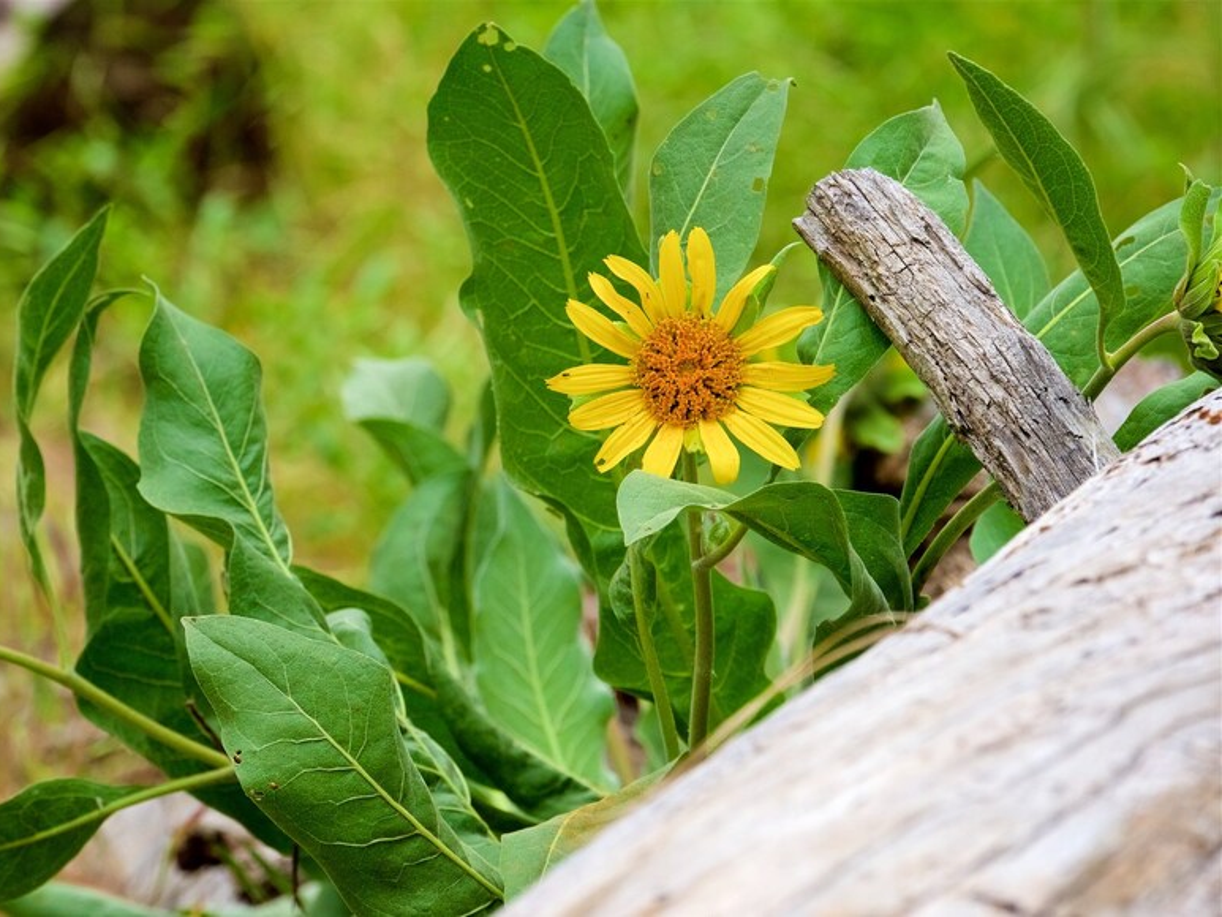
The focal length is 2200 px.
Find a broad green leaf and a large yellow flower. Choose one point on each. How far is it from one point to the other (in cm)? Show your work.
Broad green leaf: pixel (531, 247), depth ≈ 69.8 cm
Large yellow flower: pixel (690, 367), depth ≈ 63.6 cm
Offset across the image ≈ 5.8 cm
Depth offset = 69.8 - 63.6 = 6.2 cm
Straight-line distance = sqrt(offset across the image^2 + depth offset^2) = sqrt(5.8^2 + 6.2^2) = 8.5 cm
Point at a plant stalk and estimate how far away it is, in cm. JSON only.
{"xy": [65, 680], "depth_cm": 71.3}
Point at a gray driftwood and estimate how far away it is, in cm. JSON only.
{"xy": [957, 337], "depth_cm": 65.0}
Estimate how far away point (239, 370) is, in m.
0.761
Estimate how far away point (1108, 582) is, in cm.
56.1
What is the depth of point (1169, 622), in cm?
54.8
